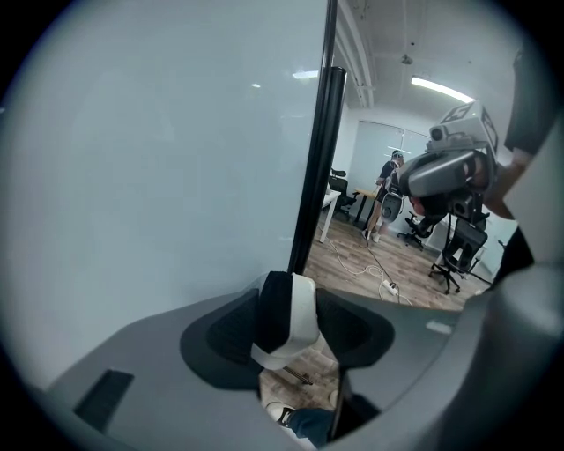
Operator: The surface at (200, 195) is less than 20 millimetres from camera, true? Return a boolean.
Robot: false
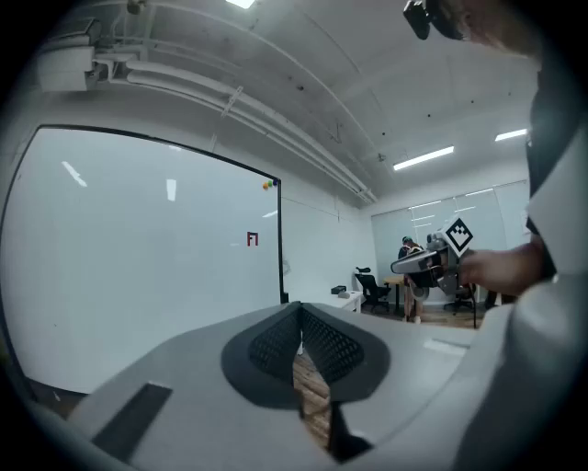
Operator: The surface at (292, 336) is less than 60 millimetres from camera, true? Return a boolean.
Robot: false
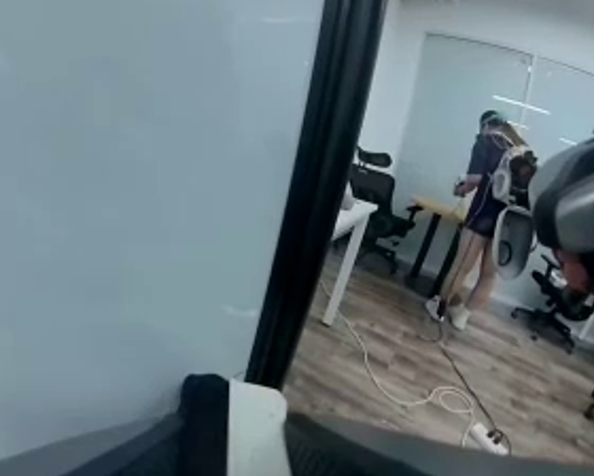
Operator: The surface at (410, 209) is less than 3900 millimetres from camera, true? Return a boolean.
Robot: true
